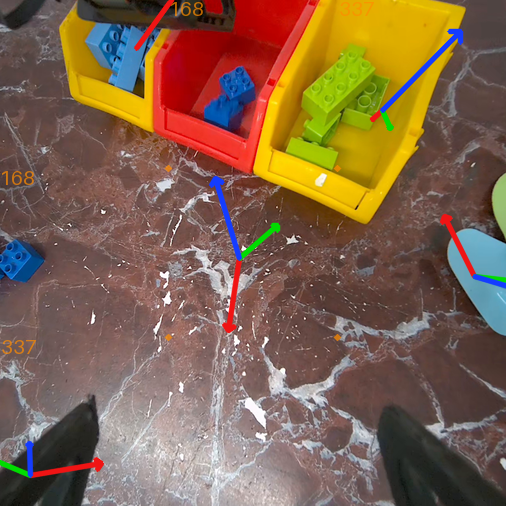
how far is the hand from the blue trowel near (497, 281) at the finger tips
287 mm
